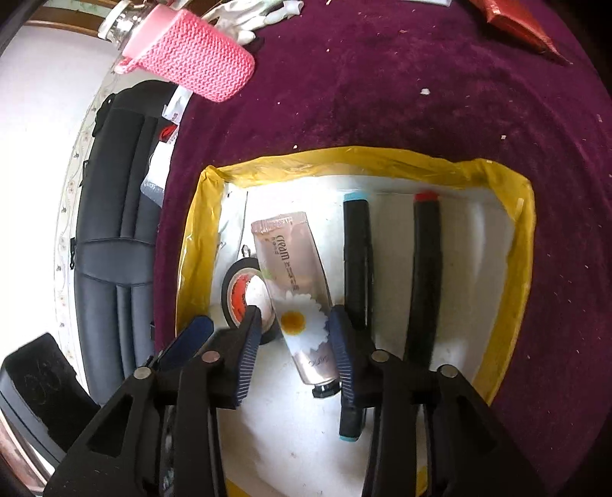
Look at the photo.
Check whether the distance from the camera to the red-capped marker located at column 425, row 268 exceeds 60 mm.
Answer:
yes
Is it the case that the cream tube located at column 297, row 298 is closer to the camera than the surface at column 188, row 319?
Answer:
yes
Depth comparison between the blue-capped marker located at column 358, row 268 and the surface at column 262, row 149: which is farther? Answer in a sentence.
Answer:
Of the blue-capped marker located at column 358, row 268 and the surface at column 262, row 149, the one farther from the camera is the surface at column 262, row 149.
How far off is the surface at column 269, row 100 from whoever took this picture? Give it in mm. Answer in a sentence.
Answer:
Relative to the camera, the surface at column 269, row 100 sits at a depth of 188 mm.
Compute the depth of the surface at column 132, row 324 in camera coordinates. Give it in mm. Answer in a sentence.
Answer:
The scene depth at the surface at column 132, row 324 is 823 mm.
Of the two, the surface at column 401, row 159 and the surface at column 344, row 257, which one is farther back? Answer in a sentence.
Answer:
Of the surface at column 401, row 159 and the surface at column 344, row 257, the camera is farther from the surface at column 344, row 257.
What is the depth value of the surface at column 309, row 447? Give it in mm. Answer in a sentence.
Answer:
Looking through the camera, the surface at column 309, row 447 is about 131 mm away.
